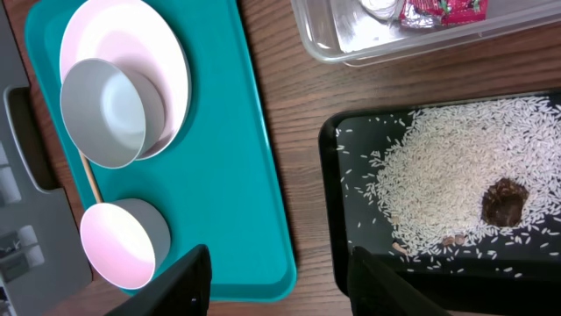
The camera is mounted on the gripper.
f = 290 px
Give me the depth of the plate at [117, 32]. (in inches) Around 13.0 inches.
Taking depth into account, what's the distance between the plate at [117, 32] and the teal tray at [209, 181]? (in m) Approximately 0.205 meters.
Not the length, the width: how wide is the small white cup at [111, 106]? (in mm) 122 millimeters or so.
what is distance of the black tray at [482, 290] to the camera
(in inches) Somewhere near 10.5 inches.
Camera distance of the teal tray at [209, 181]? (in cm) Roughly 34.7 centimeters.
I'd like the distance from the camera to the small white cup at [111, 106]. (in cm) 35.8 centimeters from the camera.
